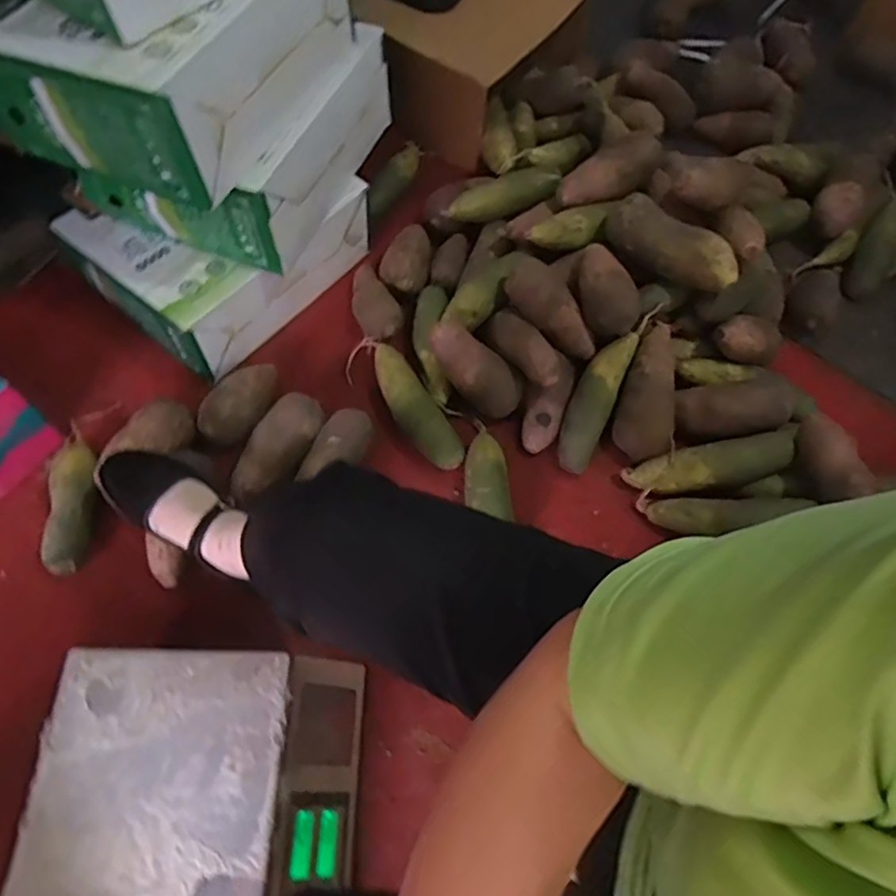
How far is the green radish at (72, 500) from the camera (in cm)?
80.2
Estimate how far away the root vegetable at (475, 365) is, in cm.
86.2
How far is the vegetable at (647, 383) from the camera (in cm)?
88.1
